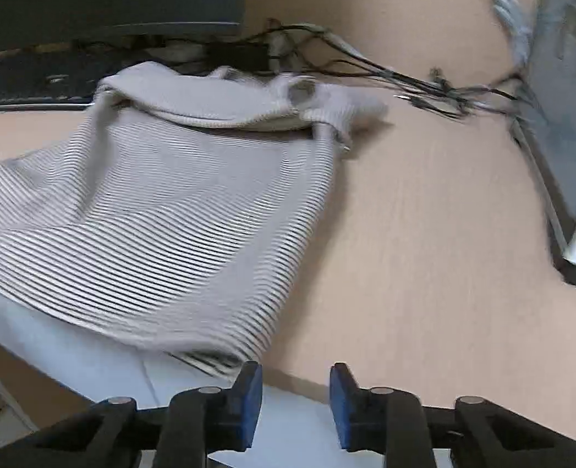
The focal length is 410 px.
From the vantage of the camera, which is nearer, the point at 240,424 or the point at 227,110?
the point at 240,424

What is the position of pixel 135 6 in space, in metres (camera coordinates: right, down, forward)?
(-0.187, -0.287, 0.428)

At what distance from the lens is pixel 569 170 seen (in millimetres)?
276

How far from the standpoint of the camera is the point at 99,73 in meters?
0.469

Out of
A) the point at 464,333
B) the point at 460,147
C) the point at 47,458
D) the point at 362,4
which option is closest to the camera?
the point at 47,458

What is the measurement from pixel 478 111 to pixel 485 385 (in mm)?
481

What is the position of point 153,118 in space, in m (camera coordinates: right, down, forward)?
(-0.128, -0.113, 0.370)

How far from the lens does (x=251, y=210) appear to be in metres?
0.269

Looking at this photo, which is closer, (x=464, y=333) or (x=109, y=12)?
(x=464, y=333)

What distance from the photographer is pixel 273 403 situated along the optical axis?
7.23 inches

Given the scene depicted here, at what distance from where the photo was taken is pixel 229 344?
0.162 metres

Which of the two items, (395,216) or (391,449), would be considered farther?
(395,216)

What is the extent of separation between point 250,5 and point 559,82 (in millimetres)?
466

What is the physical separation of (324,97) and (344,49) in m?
0.241

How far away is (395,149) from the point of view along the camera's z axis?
0.393 m

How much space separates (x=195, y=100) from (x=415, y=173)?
217 mm

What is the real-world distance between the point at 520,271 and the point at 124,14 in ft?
1.678

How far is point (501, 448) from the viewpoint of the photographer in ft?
0.197

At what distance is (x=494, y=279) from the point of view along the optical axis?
244 mm

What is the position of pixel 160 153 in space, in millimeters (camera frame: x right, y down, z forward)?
(-106, -69, 328)

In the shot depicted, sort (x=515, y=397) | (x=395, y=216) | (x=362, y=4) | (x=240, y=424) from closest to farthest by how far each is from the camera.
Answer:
(x=240, y=424)
(x=515, y=397)
(x=395, y=216)
(x=362, y=4)

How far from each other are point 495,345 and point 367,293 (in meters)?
0.080

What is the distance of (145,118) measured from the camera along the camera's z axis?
14.60 inches
